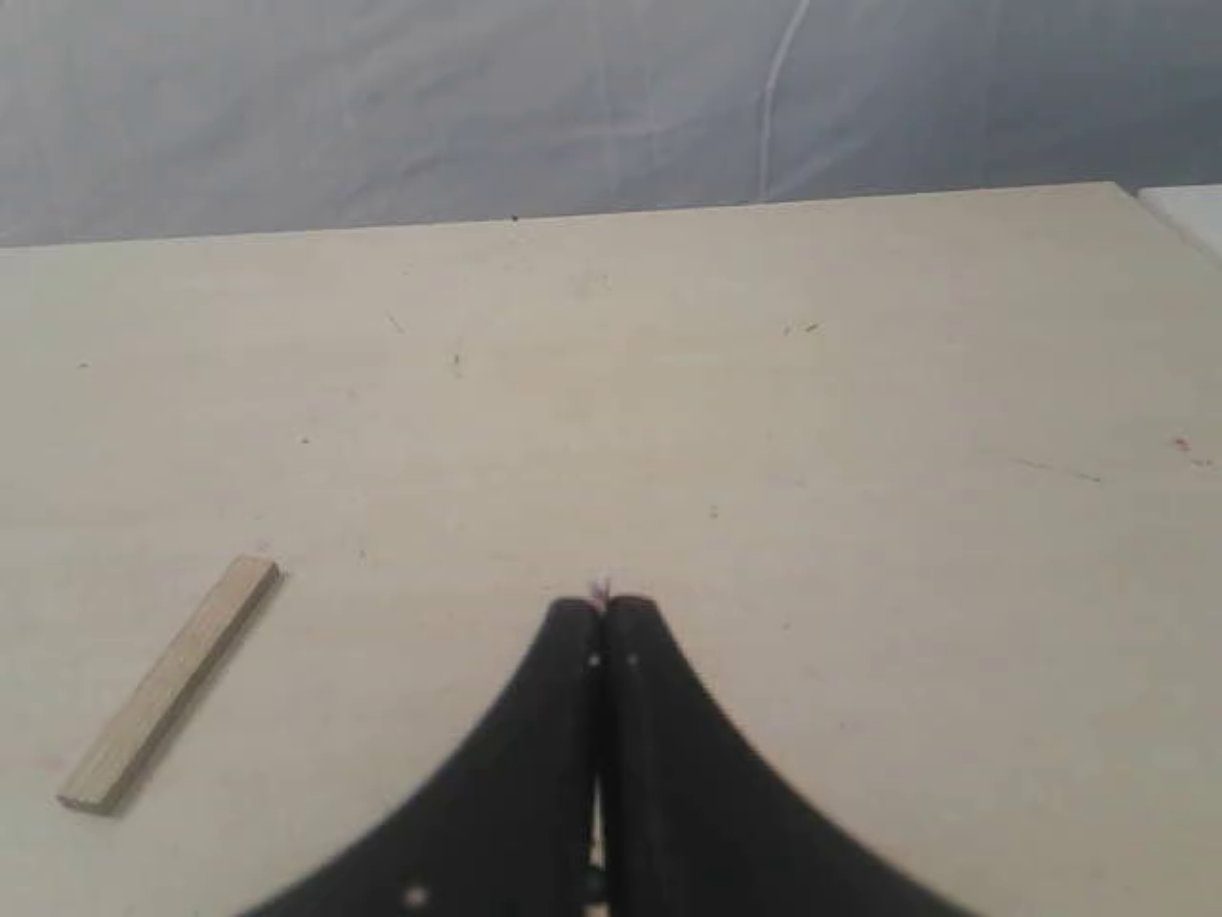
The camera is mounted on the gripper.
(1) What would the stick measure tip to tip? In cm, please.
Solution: 11.3
